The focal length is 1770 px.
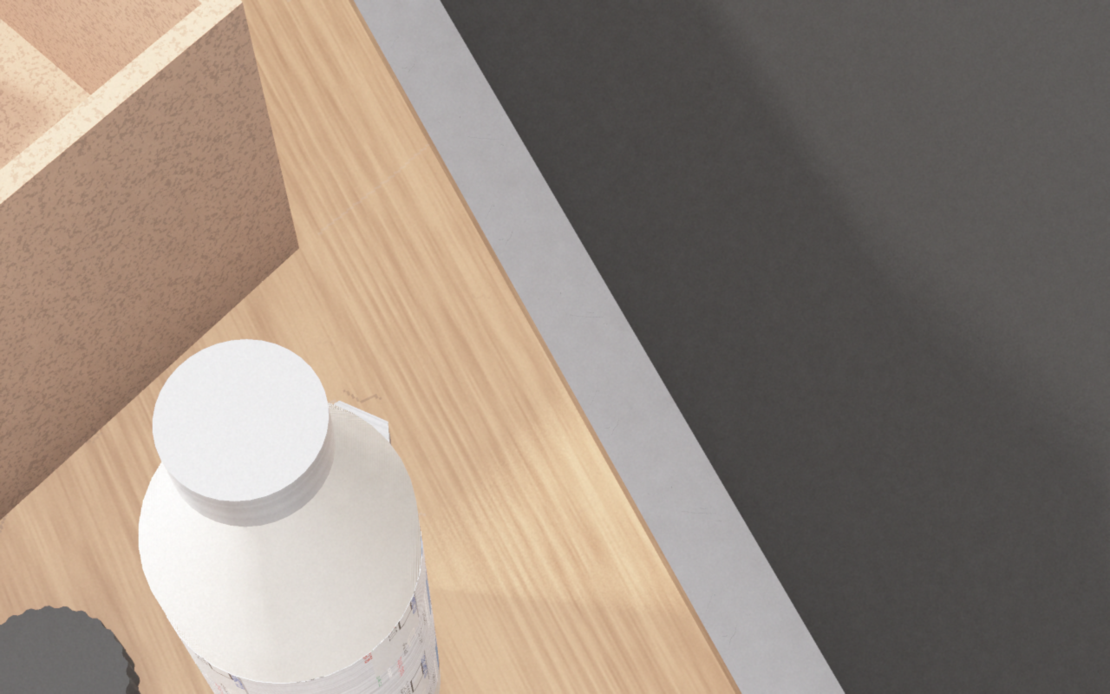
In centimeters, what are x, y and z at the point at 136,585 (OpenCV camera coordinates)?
(-11.2, 6.4, 47.4)

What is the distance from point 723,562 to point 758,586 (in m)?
0.027

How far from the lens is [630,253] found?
1145mm

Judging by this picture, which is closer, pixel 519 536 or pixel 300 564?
pixel 300 564

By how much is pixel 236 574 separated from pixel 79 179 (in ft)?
0.405

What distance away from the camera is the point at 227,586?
32.7 centimetres

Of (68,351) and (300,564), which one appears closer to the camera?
(300,564)

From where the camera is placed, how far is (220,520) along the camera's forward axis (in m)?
0.307

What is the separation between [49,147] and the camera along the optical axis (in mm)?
392

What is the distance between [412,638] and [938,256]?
15.98 inches

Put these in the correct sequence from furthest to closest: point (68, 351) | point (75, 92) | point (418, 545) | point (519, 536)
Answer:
point (75, 92) > point (519, 536) > point (68, 351) > point (418, 545)

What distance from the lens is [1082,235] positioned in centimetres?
61.7

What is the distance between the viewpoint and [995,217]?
2.195 feet

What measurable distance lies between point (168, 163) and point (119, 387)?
0.271 ft

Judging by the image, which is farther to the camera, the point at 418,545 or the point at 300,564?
the point at 418,545

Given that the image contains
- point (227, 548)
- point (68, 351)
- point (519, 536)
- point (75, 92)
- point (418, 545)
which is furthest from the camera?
point (75, 92)

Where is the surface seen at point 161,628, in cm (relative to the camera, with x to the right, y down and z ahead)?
(-10.4, 7.5, 46.9)

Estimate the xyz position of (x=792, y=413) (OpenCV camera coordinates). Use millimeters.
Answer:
(132, 37, 982)

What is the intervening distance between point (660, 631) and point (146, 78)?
0.641ft

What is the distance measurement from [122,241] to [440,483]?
11.1 cm

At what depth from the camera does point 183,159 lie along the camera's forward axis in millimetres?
434

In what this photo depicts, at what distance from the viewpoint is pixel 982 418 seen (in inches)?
29.76

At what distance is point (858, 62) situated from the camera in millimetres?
721
